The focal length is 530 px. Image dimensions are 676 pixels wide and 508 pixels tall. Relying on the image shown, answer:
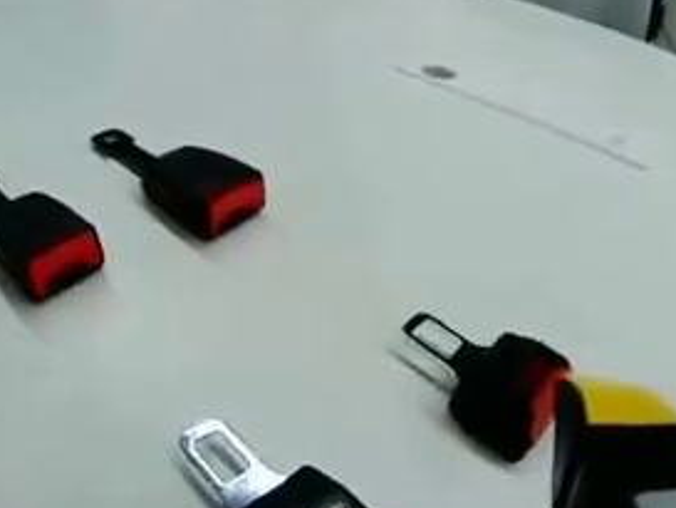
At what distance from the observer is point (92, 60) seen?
1.600 feet

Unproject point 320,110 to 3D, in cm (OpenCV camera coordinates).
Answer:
(-1.4, -12.6, 45.0)

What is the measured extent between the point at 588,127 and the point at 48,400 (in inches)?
20.69

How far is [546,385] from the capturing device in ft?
0.692

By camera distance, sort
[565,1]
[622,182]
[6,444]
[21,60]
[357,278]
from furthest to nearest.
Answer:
[565,1] → [21,60] → [622,182] → [357,278] → [6,444]

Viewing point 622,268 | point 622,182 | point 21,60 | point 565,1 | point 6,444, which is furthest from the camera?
point 565,1

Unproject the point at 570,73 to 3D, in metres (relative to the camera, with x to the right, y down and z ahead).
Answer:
(0.326, -0.226, 0.633)

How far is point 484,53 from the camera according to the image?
0.643m

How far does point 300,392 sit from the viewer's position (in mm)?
231

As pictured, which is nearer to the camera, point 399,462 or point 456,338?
point 399,462

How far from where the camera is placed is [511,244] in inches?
13.11

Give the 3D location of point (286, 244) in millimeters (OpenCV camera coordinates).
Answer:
(-30, -6, 306)

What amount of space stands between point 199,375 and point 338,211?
14.9cm

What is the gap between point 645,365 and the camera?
0.261 m

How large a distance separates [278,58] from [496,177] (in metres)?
0.281

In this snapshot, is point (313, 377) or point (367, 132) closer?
point (313, 377)

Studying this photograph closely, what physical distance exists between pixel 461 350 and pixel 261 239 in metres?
0.134

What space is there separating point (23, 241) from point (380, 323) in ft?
0.611

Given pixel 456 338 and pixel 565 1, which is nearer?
pixel 456 338

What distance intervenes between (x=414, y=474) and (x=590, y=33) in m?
0.918

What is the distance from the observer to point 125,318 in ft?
0.802

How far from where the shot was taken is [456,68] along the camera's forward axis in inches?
22.71

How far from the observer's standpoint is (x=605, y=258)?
331mm
